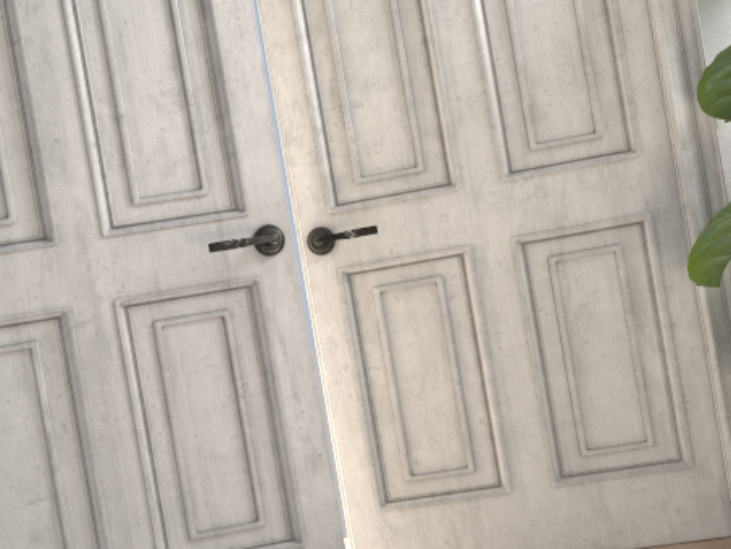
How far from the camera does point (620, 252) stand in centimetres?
399

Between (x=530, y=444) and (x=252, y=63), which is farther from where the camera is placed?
(x=530, y=444)

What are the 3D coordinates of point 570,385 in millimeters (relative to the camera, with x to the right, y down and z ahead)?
(562, 307, 4000)

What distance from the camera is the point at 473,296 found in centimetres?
403

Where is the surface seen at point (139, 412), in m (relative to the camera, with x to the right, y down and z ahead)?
(-0.56, 0.34, 3.53)

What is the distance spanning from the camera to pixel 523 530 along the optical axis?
4.00 metres

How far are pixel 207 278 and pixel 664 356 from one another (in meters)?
1.29

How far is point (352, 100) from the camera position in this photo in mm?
4088

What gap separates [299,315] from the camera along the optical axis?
3.66 metres

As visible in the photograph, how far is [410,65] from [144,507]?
146cm

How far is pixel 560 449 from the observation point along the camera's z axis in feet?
13.2

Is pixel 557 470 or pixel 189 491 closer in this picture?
pixel 189 491

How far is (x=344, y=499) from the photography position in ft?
13.4

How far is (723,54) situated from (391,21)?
35.5 inches

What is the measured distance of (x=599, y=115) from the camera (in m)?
4.00

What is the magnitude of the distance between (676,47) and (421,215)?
31.9 inches

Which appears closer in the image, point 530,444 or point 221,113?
point 221,113

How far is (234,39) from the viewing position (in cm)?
366

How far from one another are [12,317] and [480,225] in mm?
1332

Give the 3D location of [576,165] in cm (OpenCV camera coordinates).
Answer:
(57, -29, 399)

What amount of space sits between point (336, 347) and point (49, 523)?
1.01 m
